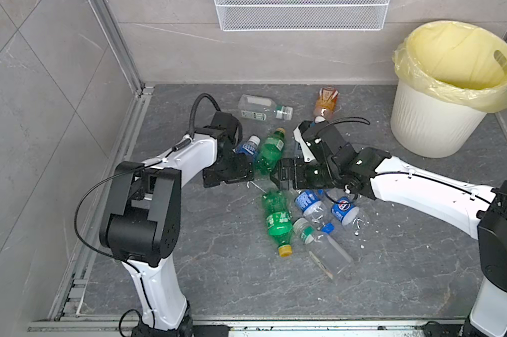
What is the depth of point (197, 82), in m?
1.260
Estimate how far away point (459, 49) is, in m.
1.019
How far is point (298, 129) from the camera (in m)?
0.813
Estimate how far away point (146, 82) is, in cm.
125.5
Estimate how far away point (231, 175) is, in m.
0.877
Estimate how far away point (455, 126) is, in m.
0.921
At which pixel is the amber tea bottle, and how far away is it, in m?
(326, 97), 1.122 m
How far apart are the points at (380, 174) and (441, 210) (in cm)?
10.7
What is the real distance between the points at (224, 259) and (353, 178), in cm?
42.9
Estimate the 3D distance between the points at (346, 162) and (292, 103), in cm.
54.0
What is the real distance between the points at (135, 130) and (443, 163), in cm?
93.0
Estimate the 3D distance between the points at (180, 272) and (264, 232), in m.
0.211
